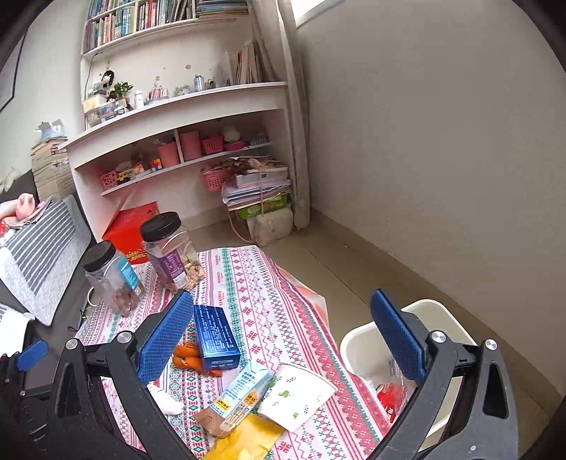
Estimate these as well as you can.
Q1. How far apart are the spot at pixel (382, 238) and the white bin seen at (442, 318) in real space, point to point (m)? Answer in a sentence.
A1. They're about 0.480 metres apart.

